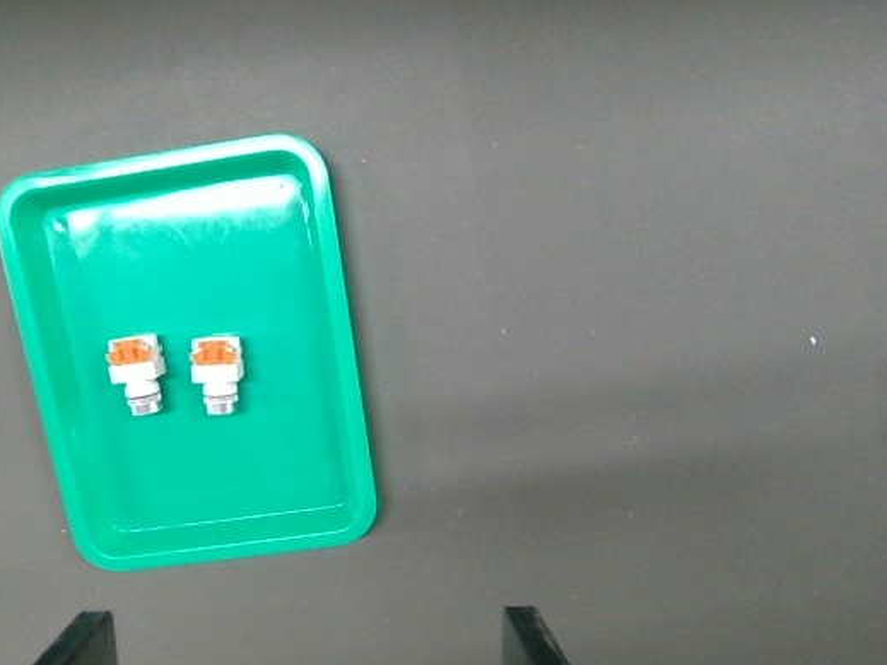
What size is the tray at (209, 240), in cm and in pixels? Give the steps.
Physical size ≈ 33.3 cm
Opposite edges: (154, 154), (221, 558)
Size in the image = √((221 - 154)² + (558 - 154)²) = 410 px
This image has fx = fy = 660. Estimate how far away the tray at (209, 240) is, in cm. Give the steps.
Distance from the camera = focal length × physical size / size in the image = 660 × 33.3 / 410 = 53.6 cm
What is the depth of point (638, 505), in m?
0.57
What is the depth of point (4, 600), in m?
0.62
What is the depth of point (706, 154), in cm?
50.6
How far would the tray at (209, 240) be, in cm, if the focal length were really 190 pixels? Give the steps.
Distance from the camera = focal length × physical size / size in the image = 190 × 33.3 / 410 = 15.4 cm
